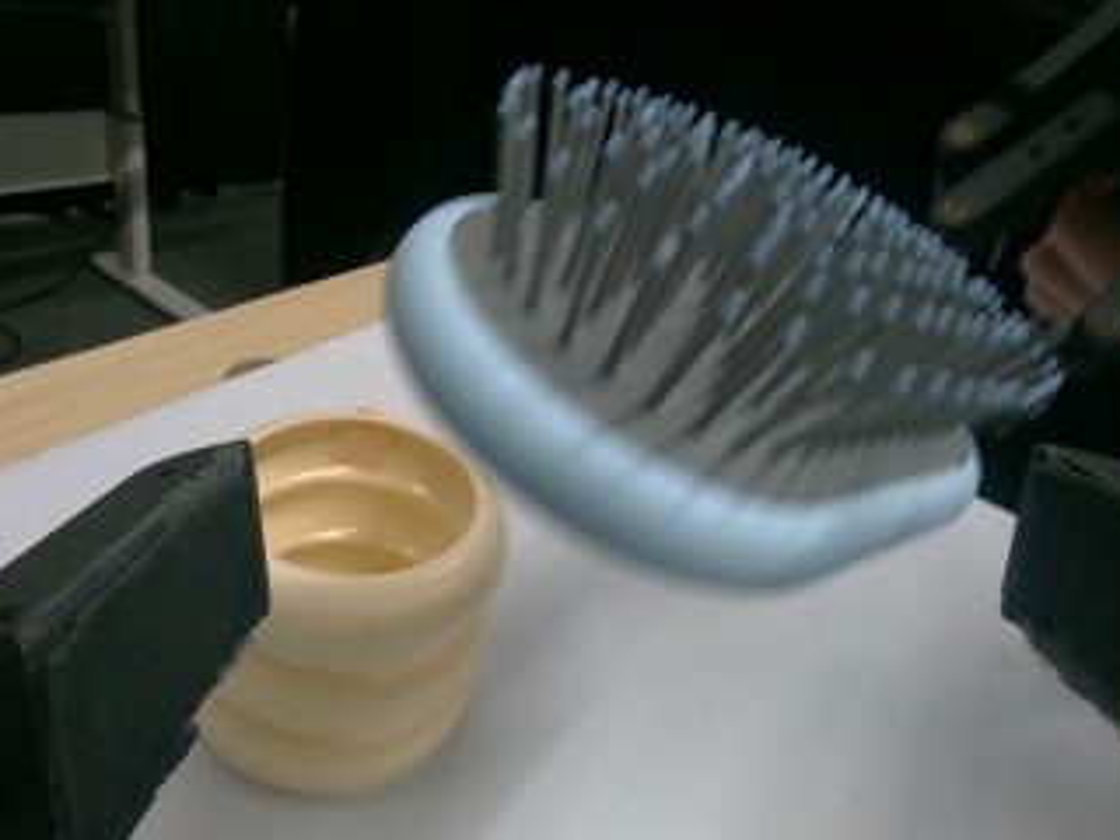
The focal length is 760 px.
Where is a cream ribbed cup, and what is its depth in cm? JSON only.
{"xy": [355, 596], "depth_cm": 21.1}
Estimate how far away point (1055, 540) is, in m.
0.08
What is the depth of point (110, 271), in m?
1.73
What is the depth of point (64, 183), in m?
1.55
